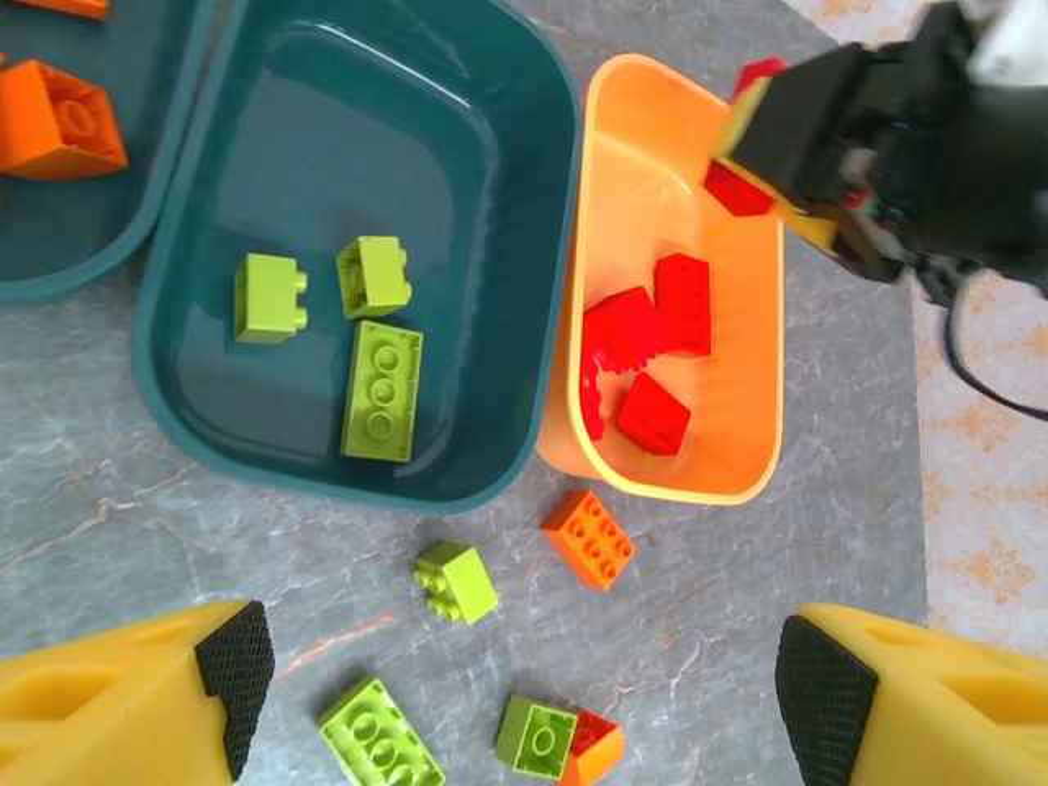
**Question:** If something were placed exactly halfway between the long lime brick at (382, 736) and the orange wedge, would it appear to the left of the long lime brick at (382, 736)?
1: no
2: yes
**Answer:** 1: no

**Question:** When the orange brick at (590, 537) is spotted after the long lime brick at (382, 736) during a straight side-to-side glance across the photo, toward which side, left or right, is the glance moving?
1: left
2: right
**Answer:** 2: right

